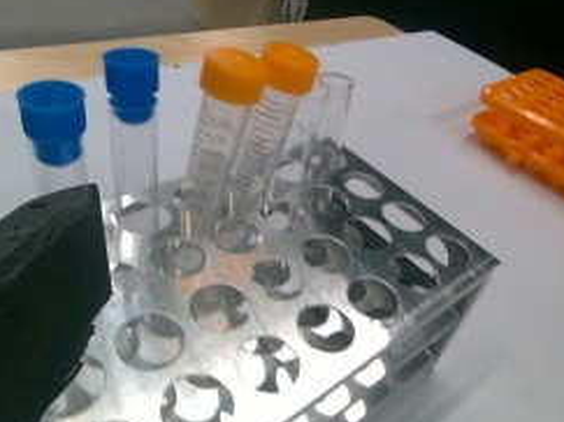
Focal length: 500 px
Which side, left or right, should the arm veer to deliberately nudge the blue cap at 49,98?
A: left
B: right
A

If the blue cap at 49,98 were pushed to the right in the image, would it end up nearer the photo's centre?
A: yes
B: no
A

